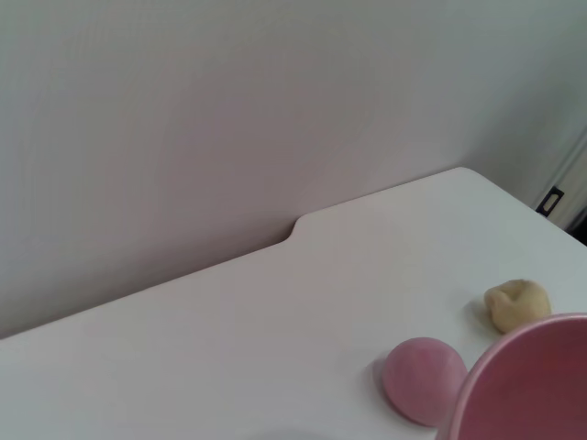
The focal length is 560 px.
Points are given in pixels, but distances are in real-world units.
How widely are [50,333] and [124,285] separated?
83 mm

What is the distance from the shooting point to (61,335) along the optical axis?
0.369 metres

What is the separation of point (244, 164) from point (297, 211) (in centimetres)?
12.7

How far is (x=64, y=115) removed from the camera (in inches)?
12.29

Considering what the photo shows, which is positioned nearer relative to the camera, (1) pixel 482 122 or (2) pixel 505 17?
(2) pixel 505 17

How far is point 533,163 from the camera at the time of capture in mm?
1154

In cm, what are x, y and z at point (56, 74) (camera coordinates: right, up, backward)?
(-12.0, 7.7, -29.3)

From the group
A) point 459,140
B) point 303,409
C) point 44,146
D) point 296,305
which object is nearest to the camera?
point 44,146

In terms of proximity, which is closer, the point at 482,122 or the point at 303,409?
the point at 303,409

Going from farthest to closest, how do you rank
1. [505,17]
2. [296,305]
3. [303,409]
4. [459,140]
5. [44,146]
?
[459,140], [505,17], [296,305], [303,409], [44,146]

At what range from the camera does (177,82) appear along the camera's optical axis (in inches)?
13.85

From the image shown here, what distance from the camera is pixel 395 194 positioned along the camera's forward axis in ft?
2.270

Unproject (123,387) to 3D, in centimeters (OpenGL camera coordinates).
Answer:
(-10.3, -10.4, -35.3)

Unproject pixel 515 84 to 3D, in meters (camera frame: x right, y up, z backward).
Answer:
(0.316, 0.191, -0.781)

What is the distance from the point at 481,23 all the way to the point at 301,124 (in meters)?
0.257

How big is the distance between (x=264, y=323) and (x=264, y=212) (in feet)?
0.407

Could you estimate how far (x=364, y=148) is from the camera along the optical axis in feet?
1.915

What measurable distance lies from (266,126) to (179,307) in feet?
0.514

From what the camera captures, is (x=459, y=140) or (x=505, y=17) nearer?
(x=505, y=17)

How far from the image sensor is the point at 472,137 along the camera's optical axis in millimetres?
800

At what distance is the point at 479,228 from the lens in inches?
27.09

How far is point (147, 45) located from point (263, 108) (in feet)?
0.409

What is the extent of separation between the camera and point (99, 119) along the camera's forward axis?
12.96 inches
